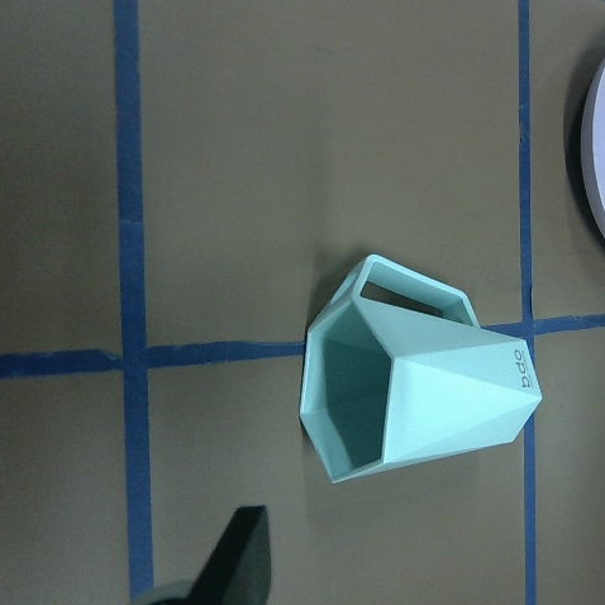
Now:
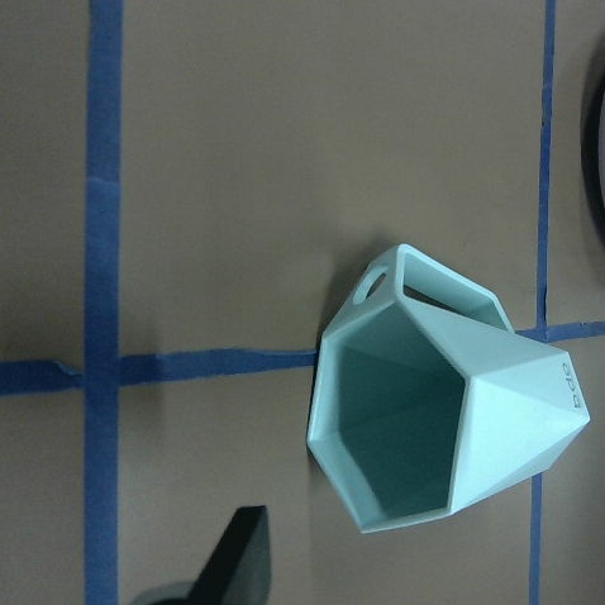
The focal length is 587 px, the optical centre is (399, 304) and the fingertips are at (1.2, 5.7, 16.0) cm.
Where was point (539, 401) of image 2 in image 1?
[479, 380]
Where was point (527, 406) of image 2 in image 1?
[464, 384]
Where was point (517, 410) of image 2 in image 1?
[452, 387]
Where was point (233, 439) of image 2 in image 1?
[237, 411]
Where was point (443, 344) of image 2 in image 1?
[381, 333]
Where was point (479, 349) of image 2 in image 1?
[417, 337]
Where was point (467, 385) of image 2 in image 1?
[393, 365]
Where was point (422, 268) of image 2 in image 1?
[392, 274]
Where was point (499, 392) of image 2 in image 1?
[430, 372]
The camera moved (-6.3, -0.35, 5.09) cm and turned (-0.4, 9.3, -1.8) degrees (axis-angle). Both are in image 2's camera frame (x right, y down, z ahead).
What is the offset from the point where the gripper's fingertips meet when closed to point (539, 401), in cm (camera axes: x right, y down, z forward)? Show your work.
Match in image 1: (479, 380)
Lens distortion: small
Corrected for the turn = (479, 380) rotated by (0.4, -9.3, 1.8) degrees = (381, 376)
Disparity in x = 381 − 539 = -158 px
Pixels from centre = 381 − 399 = -18 px
Depth = (focal length × move right − pixels from centre × move ahead) / disparity = (587 × (-6.3) − (-18) × 5.09) / (-158) = (-3698.1 − (-91.62)) / (-158) = -3606.48 / (-158) = 22.8 cm
Right of the camera = (x − centre x) × depth / focal length = (539 − 399) × 22.8 / 587 = 5.4 cm
Down from the camera = (y − centre y) × depth / focal length = (401 − 304) × 22.8 / 587 = 3.8 cm
From the fingertips = (right, down, depth) − fingertips = (5.4, 3.8, 22.8) − (1.2, 5.7, 16.0) = (4.2, -1.9, 6.8) cm
If I closed now, would that point be between the fingertips? no
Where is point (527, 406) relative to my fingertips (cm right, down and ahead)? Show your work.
Match in image 1: (464, 384)
Lens distortion: small
Corrected for the turn = (464, 384) rotated by (0.4, -9.3, 1.8) degrees = (366, 380)
Disparity in x = 366 − 527 = -161 px
Pixels from centre = 366 − 399 = -33 px
Depth = (focal length × move right − pixels from centre × move ahead) / disparity = (587 × (-6.3) − (-33) × 5.09) / (-161) = (-3698.1 − (-167.97)) / (-161) = -3530.13 / (-161) = 21.9 cm
Right of the camera = (x − centre x) × depth / focal length = (527 − 399) × 21.9 / 587 = 4.8 cm
Down from the camera = (y − centre y) × depth / focal length = (406 − 304) × 21.9 / 587 = 3.8 cm
From the fingertips = (right, down, depth) − fingertips = (4.8, 3.8, 21.9) − (1.2, 5.7, 16.0) = (3.6, -1.9, 5.9) cm
If I closed now, would that point be between the fingertips? no
